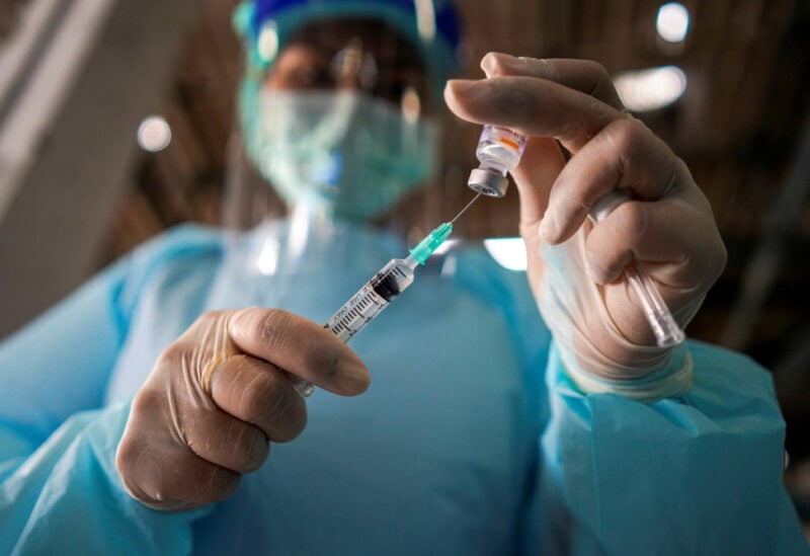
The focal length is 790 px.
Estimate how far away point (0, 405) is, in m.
0.47
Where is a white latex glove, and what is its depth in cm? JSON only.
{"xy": [605, 245], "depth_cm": 34.5}
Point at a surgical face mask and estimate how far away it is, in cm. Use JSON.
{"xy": [342, 151], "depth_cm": 63.4}
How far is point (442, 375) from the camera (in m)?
0.48
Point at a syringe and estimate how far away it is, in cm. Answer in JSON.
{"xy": [381, 291], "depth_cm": 38.6}
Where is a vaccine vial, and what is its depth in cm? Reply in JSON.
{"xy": [495, 160], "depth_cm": 35.4}
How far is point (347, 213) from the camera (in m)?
0.65
